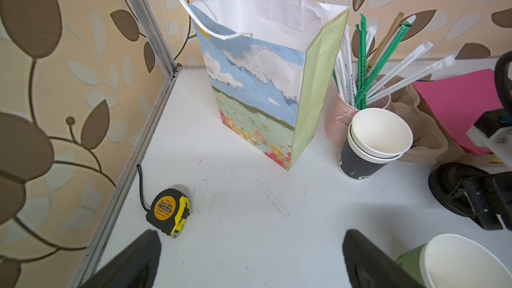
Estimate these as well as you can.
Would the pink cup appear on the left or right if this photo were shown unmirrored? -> right
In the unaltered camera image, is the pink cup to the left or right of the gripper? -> right
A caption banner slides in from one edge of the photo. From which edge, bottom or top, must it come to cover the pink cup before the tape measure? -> top
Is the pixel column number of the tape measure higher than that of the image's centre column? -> no
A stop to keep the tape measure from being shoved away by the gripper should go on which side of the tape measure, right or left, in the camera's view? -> left
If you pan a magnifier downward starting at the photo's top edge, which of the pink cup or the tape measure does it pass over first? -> the pink cup
